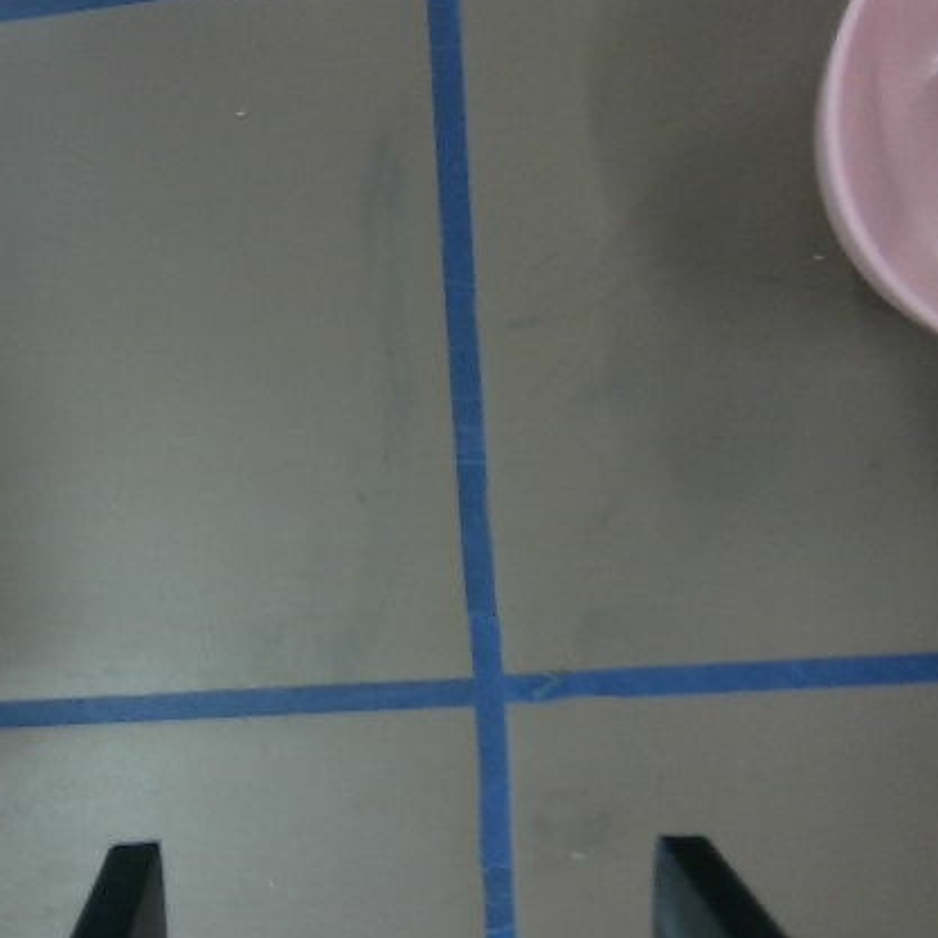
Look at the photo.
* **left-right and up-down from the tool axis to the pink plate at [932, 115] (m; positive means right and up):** (0.17, 0.16)
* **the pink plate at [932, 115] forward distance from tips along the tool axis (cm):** 16
